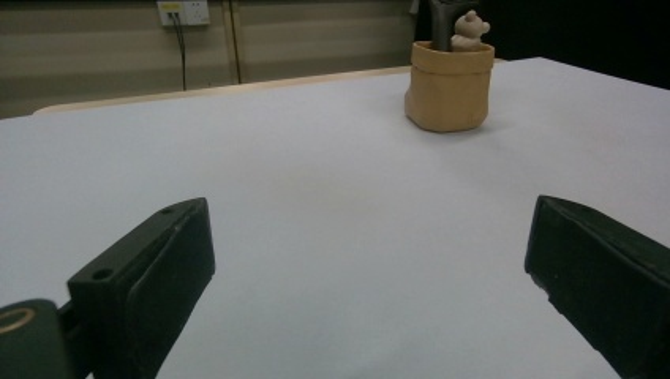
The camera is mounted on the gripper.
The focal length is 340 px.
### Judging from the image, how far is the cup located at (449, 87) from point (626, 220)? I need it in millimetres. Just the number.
171

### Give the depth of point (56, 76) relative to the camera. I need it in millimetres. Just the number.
1175

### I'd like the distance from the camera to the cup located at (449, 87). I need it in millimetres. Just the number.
317

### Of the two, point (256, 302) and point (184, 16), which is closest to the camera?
point (256, 302)

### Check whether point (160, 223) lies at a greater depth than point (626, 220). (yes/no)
no

